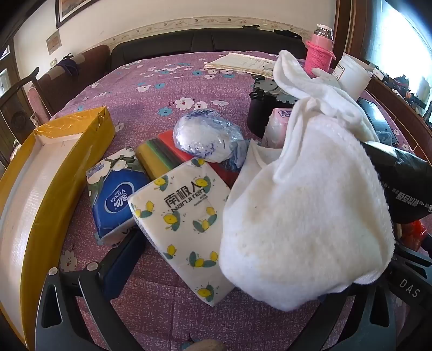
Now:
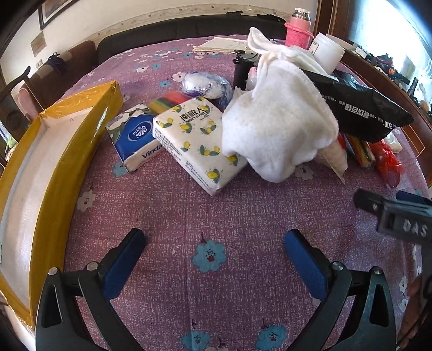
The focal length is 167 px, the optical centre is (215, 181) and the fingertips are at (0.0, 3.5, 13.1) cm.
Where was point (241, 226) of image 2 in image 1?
[235, 331]
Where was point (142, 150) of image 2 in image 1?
[121, 228]
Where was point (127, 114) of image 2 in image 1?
[109, 163]
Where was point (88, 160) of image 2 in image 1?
[70, 211]
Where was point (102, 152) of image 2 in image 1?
[85, 203]
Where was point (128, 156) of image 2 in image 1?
[105, 233]
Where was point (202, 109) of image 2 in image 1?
[198, 185]
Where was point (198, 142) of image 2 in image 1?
[188, 247]
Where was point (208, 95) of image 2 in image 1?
[209, 158]
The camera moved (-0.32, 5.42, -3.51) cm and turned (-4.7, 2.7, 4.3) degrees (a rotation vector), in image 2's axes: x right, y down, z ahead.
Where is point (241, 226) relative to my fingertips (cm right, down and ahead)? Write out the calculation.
In image 1: (235, 331)
Lens distortion: too large to triangulate
Depth ≈ 11.5 cm
Right of the camera = (x - centre x) · depth / focal length = (241 - 215) · 11.5 / 167 = 1.8 cm
Down from the camera = (y - centre y) · depth / focal length = (226 - 181) · 11.5 / 167 = 3.1 cm
From the fingertips = (right, down, depth) - fingertips = (1.8, 3.1, 11.5) - (0.0, 3.5, 13.1) = (1.8, -0.4, -1.6) cm
Between the fingers? yes
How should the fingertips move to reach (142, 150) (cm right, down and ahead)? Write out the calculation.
In image 1: (121, 228)
Lens distortion: too large to triangulate
Depth ≈ 12.8 cm
Right of the camera ≈ -6.1 cm
Down from the camera ≈ -2.6 cm
From the fingertips = (right, down, depth) - fingertips = (-6.1, -2.6, 12.8) - (0.0, 3.5, 13.1) = (-6.1, -6.1, -0.3) cm
Between the fingers? no
